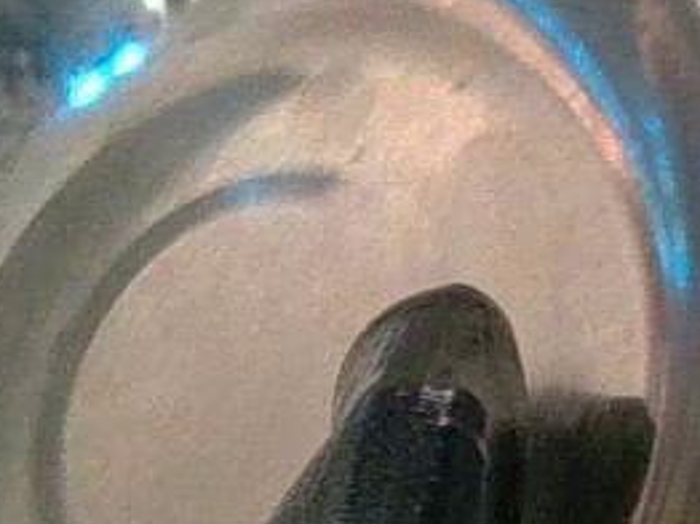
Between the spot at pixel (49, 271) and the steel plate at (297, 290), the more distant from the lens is the spot at pixel (49, 271).
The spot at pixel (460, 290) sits 93 millimetres from the camera.
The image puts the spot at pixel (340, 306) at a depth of 130 millimetres.
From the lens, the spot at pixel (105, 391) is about 149 millimetres away.
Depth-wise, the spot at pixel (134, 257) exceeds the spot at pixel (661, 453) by 72 millimetres.
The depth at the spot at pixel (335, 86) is 147 millimetres.
